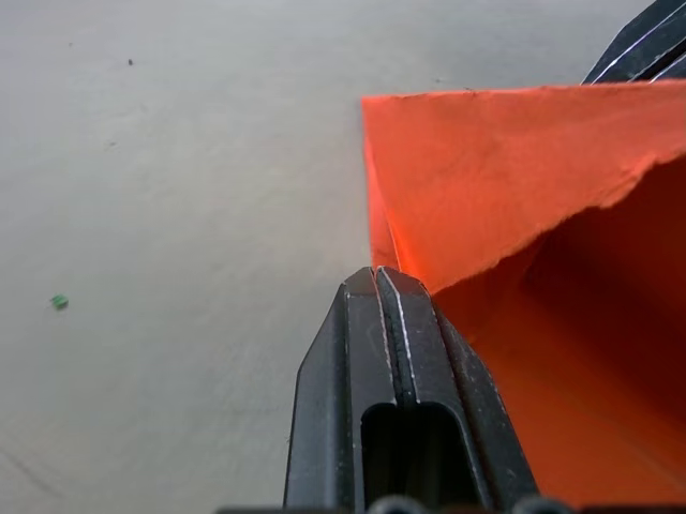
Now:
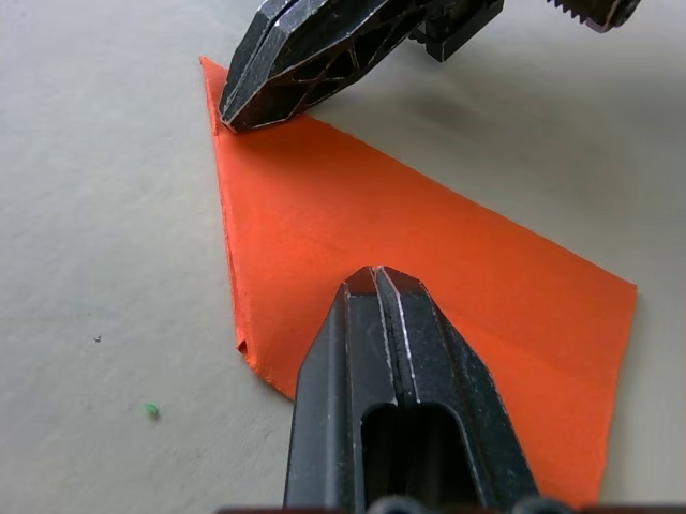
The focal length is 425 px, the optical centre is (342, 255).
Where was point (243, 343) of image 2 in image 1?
hidden
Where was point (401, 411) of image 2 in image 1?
on the gripper
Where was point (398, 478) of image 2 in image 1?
on the gripper
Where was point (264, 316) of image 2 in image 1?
hidden
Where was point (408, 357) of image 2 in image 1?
on the gripper
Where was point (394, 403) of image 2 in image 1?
on the gripper
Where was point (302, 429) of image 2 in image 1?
on the gripper
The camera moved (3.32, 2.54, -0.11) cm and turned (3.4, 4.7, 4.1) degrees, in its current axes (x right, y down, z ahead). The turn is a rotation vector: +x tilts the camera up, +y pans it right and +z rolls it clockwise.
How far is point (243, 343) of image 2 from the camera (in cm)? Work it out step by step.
In image 1: hidden, so can't triangulate
Estimated depth: about 9.2 cm
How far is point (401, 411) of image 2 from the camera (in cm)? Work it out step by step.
In image 1: it moves with the camera, so can't triangulate
Estimated depth: about 5.8 cm
